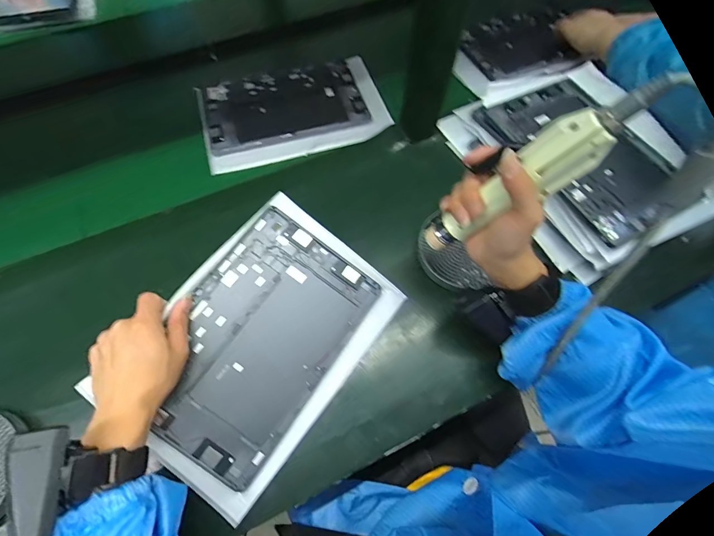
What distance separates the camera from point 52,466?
231 millimetres

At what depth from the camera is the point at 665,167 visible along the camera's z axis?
42.7cm

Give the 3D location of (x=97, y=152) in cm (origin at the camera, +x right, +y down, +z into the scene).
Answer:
(-49.4, -21.9, 64.4)

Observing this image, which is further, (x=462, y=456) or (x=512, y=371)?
(x=462, y=456)

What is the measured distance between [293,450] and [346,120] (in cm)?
47.4

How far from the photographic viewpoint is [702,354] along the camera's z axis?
0.587m

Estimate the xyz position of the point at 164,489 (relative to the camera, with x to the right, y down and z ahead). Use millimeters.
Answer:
(-169, 194, 296)

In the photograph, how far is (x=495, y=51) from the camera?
0.656 metres

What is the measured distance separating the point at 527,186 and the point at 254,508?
386 millimetres

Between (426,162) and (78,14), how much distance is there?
75.6cm

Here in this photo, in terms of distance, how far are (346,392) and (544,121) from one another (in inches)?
18.19

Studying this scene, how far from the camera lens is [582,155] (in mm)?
245

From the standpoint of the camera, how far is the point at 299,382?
1.200 ft

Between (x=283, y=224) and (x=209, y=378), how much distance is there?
18.5 centimetres

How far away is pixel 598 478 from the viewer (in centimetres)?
32.2

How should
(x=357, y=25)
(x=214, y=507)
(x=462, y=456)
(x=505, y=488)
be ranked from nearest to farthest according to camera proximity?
(x=214, y=507) → (x=505, y=488) → (x=462, y=456) → (x=357, y=25)

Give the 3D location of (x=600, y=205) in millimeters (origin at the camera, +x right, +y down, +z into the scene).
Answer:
(304, -78, 422)

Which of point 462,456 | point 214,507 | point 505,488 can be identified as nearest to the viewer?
point 214,507

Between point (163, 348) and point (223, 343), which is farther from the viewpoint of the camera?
point (223, 343)

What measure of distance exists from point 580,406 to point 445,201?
255 mm

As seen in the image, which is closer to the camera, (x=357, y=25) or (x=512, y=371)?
(x=512, y=371)

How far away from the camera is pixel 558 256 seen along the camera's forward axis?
0.433 meters

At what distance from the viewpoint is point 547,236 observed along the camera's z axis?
0.435 meters
